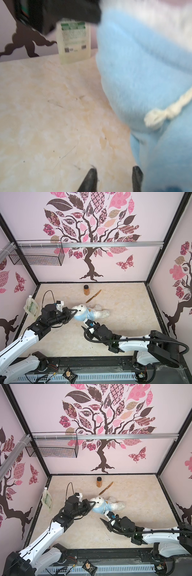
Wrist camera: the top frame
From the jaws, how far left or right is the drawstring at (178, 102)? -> Approximately 39 mm to the right.
